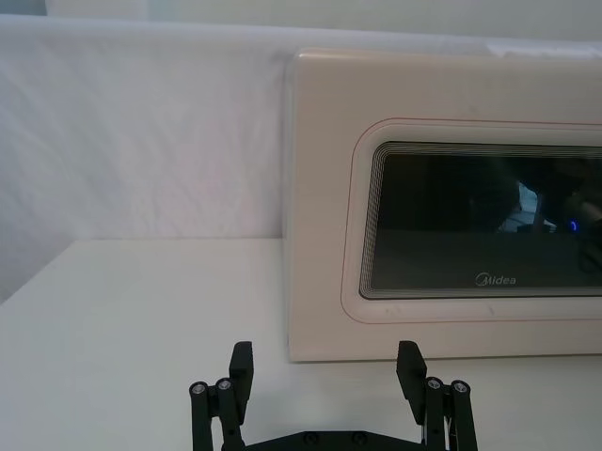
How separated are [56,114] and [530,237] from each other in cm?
55.2

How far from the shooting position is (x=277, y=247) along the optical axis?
21.76 inches

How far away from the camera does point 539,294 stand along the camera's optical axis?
0.309 m

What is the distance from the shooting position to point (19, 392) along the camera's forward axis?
299 millimetres

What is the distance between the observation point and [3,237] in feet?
1.737

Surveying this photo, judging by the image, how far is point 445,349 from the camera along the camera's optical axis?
0.319 metres

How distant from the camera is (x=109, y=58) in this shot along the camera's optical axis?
45.9 cm

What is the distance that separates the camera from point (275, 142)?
0.533 m

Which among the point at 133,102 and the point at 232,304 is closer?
the point at 232,304

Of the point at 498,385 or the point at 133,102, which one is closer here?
the point at 498,385

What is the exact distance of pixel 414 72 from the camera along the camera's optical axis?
0.227m

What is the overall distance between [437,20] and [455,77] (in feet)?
1.477

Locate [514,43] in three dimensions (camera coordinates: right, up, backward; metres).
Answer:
(0.294, 0.255, -0.516)

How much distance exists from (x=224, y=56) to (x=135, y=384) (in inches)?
15.29

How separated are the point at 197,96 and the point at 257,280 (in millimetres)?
255

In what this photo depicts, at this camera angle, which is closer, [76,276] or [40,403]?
[40,403]

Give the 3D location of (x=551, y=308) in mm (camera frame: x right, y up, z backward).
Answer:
(208, -70, -311)
